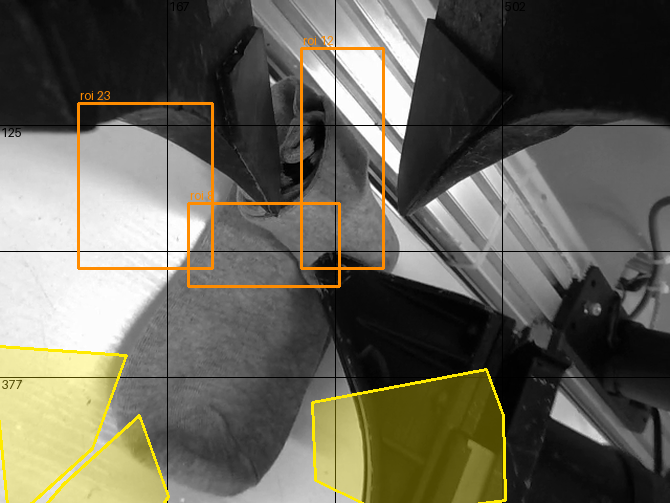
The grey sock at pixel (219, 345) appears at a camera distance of 7.2 inches.
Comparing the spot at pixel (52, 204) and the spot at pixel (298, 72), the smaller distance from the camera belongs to the spot at pixel (52, 204).
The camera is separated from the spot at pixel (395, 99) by 8.7 inches.
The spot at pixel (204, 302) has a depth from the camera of 7.0 inches.
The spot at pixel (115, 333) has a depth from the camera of 6.4 inches.
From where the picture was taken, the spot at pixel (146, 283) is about 6.6 inches away.
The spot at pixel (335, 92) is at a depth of 8.0 inches.
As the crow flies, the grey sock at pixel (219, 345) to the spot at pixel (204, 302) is 0.8 inches.
